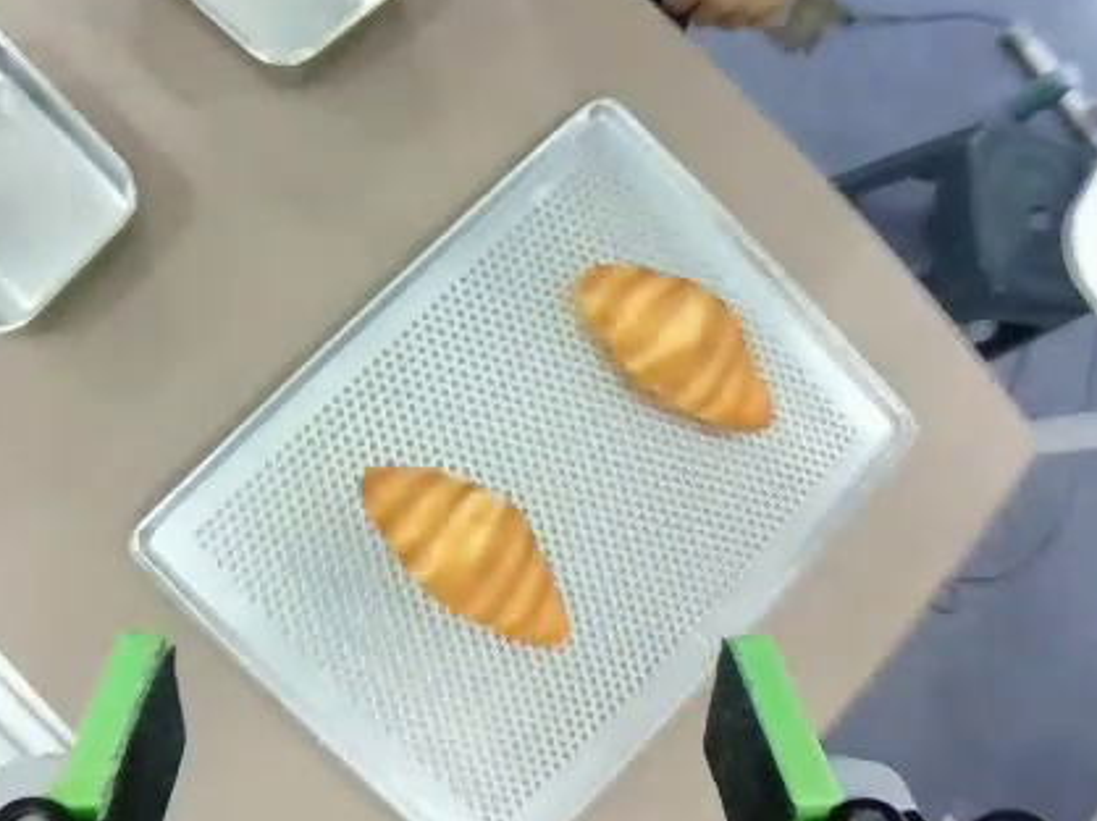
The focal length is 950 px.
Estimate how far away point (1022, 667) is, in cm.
151.6
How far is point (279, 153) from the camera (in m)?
0.57
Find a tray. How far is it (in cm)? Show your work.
Location: (709, 544)
Opposite edges: (304, 723), (768, 259)
Span in the image = √((768 − 304)² + (723 − 259)²) = 656 px
Actual span ≈ 41.0 cm
Depth = focal length × actual span / span in the image = 950 × 41.0 / 656 = 59.4 cm
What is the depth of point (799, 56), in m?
1.62
